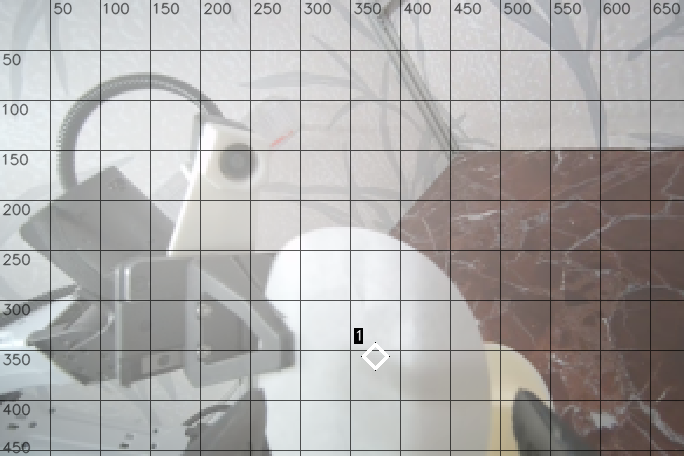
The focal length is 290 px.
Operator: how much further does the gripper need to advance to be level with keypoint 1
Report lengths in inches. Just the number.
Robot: 1
